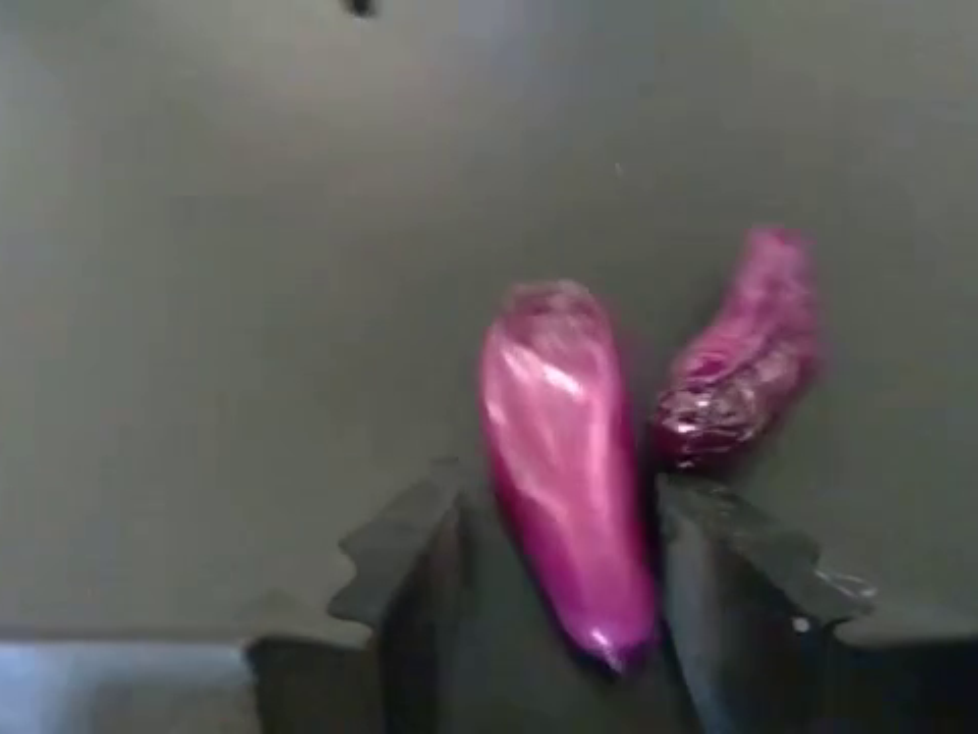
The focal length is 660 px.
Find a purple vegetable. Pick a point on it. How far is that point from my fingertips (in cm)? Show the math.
Where the fingertips would meet: pixel (558, 491), depth ≈ 11.0 cm
Purple vegetable: pixel (557, 425), depth ≈ 9.4 cm
Ahead = object depth − fingertip depth = 9.4 − 11.0 = -1.6 cm
Right of the fingertips ≈ -0.2 cm
Down from the fingertips ≈ -1.2 cm
Distance = √(ahead² + right² + down²) = √((-1.6)² + (-0.2)² + (-1.2)²) = 2.0 cm
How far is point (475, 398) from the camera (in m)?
0.117
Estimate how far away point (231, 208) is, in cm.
14.6
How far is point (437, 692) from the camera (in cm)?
8.2
